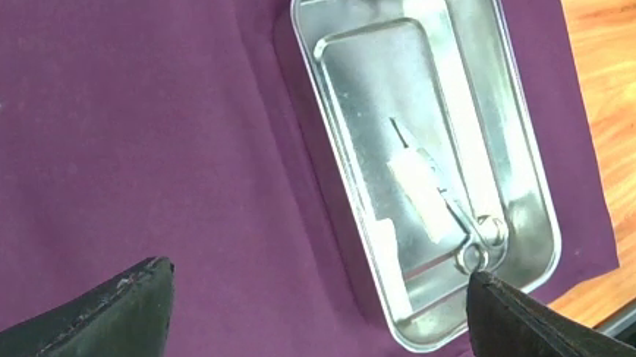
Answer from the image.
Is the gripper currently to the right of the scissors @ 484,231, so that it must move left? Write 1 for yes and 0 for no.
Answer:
0
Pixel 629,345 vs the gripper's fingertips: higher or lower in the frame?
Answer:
Lower.
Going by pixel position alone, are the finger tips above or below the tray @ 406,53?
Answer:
Below.
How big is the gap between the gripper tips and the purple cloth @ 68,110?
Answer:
21 centimetres.
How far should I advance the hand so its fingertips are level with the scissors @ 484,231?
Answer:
18 centimetres.
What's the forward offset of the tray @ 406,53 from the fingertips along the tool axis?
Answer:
26 centimetres.
